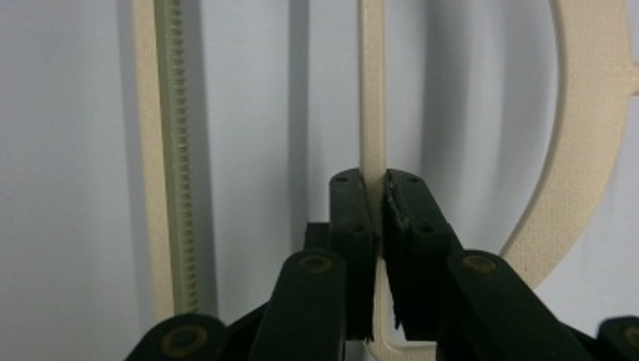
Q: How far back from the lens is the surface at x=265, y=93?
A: 12.1 centimeters
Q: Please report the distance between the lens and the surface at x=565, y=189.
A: 8.7 centimeters
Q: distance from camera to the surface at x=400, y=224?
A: 7.8 centimeters
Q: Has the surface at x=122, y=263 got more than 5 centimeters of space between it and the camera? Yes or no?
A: yes
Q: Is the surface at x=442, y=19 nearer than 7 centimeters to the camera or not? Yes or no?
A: no
